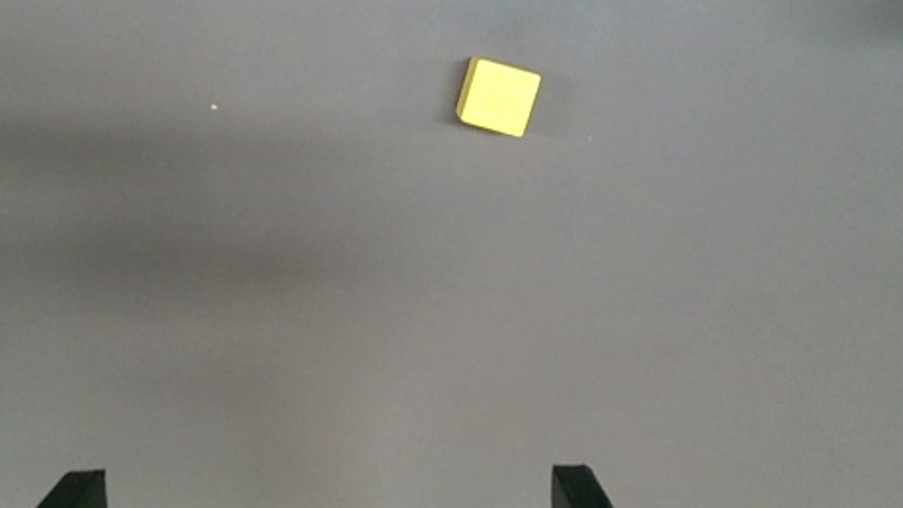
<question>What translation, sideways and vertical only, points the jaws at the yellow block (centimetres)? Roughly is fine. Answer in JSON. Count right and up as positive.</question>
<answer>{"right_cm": 10, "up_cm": 10}</answer>
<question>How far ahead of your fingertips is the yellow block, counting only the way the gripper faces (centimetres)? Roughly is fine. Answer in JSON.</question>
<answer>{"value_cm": 42}</answer>
